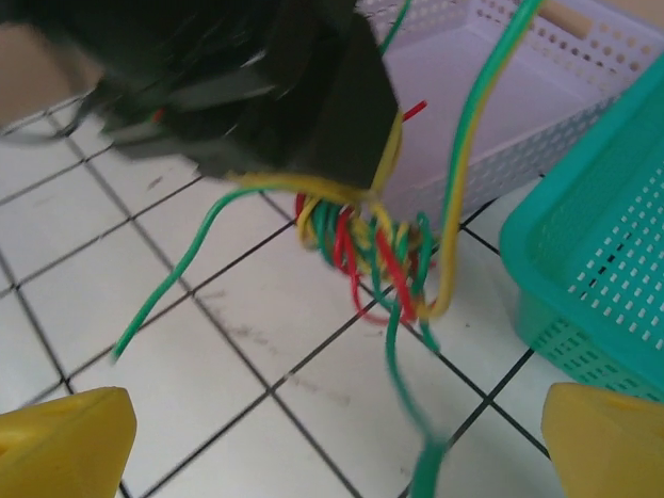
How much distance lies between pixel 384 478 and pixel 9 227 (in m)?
0.365

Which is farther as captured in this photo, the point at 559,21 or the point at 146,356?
the point at 559,21

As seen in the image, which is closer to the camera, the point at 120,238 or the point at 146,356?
the point at 146,356

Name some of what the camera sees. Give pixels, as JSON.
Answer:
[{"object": "yellow-green strand", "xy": [465, 130]}, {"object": "cables", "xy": [371, 252]}]

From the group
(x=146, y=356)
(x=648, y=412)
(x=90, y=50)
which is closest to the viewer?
(x=648, y=412)

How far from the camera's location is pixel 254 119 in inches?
4.40

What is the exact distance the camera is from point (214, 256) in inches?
13.30

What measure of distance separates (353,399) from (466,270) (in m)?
0.132

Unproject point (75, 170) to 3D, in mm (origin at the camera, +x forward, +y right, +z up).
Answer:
(398, -246, 75)

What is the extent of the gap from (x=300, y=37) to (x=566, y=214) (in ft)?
0.745

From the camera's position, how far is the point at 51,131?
433mm

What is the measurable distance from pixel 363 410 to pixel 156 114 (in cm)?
21.7

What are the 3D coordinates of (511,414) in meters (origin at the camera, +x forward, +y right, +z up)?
(0.264, 0.113, -0.104)

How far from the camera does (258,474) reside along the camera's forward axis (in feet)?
0.810

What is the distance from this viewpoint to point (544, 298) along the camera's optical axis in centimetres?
19.4

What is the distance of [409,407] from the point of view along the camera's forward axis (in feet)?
0.876

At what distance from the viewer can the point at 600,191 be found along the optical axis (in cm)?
29.7

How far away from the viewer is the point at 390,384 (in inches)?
10.87
